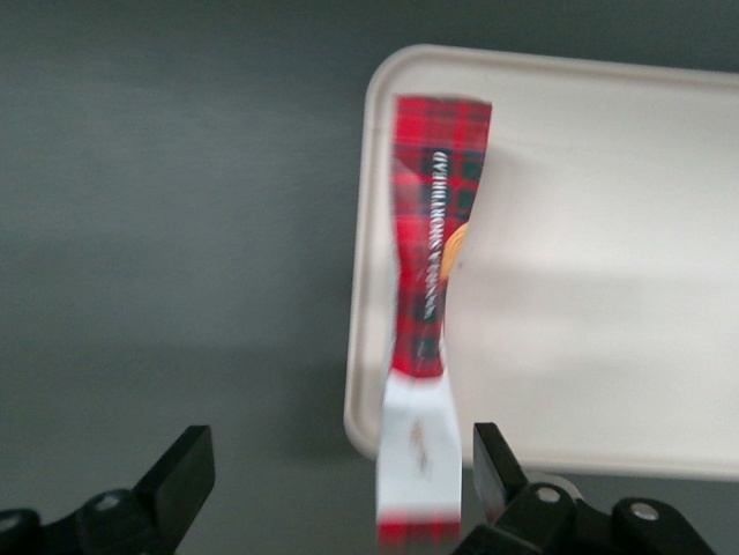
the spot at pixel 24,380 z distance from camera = 292 mm
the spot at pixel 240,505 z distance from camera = 314 mm
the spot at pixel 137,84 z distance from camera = 264 mm
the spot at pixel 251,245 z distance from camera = 282 mm
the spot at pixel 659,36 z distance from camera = 267 mm
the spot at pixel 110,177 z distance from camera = 272 mm
